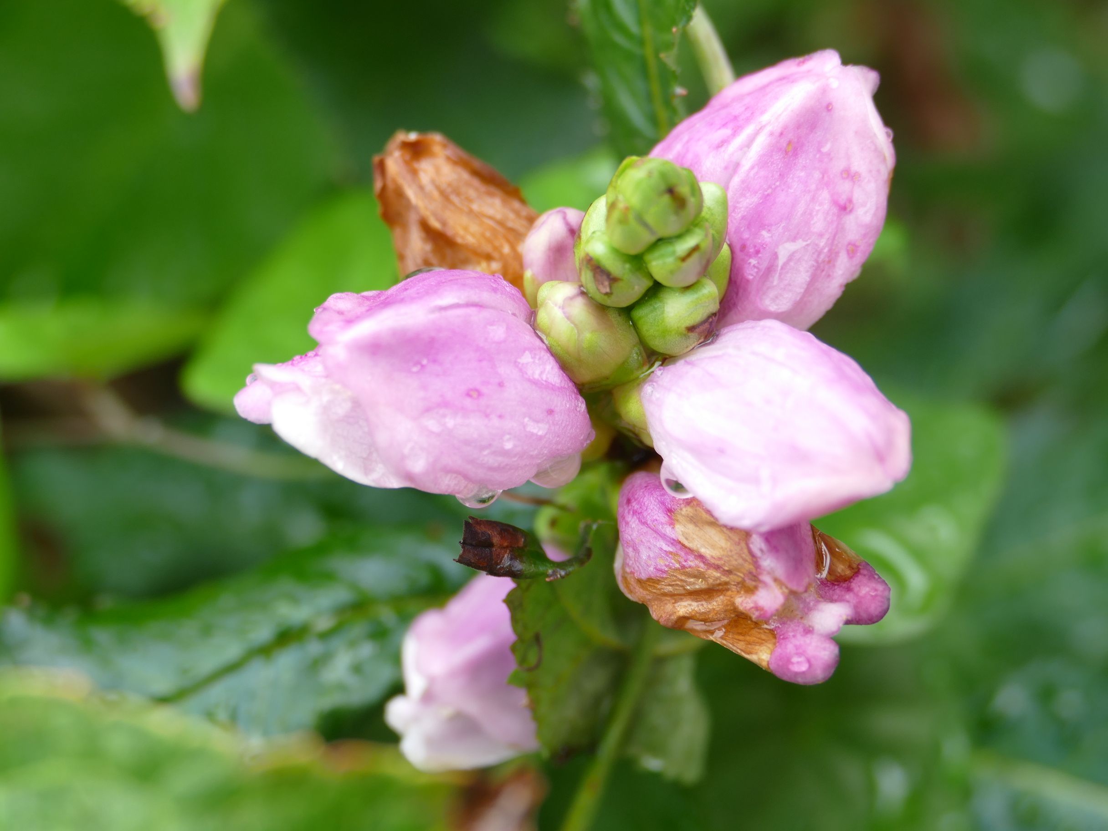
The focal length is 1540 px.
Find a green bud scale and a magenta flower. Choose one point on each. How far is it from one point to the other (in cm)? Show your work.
Green bud scale: at (588, 337), depth ~ 13.1 cm
Magenta flower: at (428, 390), depth ~ 12.2 cm
Gap in the image plane ~ 1.4 cm
Depth gap = 13.1 - 12.2 = 0.9 cm
Distance = sqrt(gap in the image plane**2 + depth gap**2) = sqrt(1.4**2 + 0.9**2) = 1.7 cm
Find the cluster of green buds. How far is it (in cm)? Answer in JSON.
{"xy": [639, 280], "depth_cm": 13.0}
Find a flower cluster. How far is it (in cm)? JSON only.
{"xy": [645, 372], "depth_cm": 13.6}
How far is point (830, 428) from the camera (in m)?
0.118
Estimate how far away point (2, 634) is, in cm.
17.8
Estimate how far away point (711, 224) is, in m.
0.129
